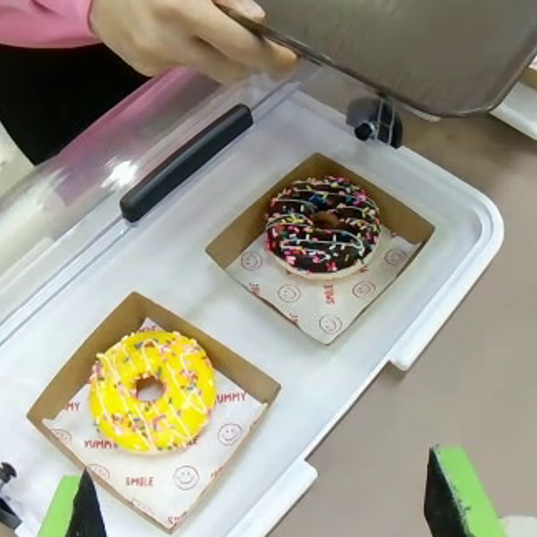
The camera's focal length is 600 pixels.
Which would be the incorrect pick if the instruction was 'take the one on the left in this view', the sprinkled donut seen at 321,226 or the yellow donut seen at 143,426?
the sprinkled donut

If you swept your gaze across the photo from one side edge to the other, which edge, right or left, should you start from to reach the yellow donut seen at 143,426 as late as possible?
right

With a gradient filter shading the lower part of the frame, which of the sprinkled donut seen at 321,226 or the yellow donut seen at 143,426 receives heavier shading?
the yellow donut

